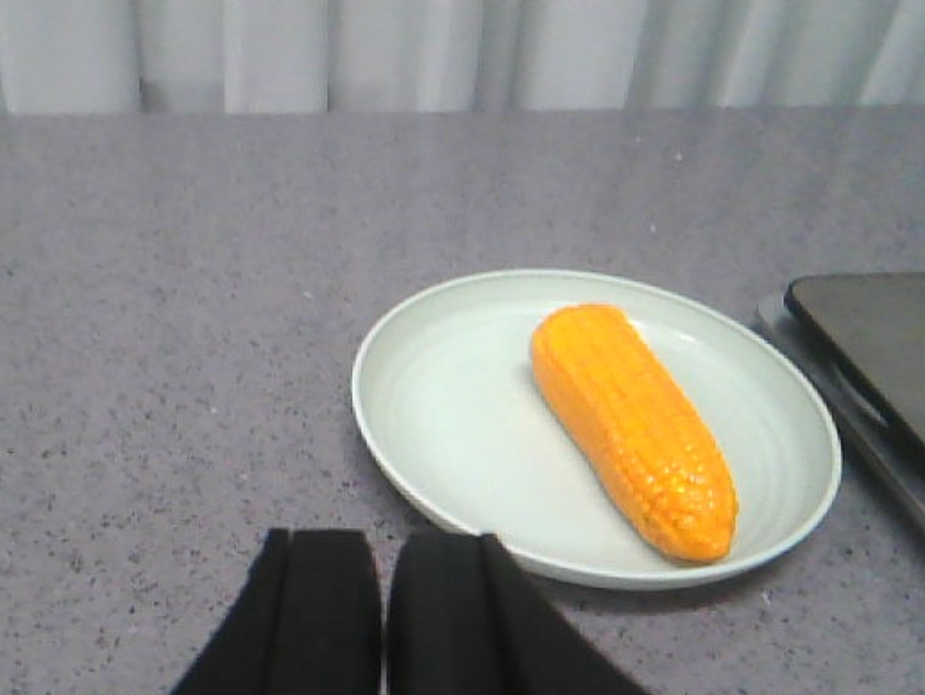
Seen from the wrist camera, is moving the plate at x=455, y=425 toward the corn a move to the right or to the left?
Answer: right
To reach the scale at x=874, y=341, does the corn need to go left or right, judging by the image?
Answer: right
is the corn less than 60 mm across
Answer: yes
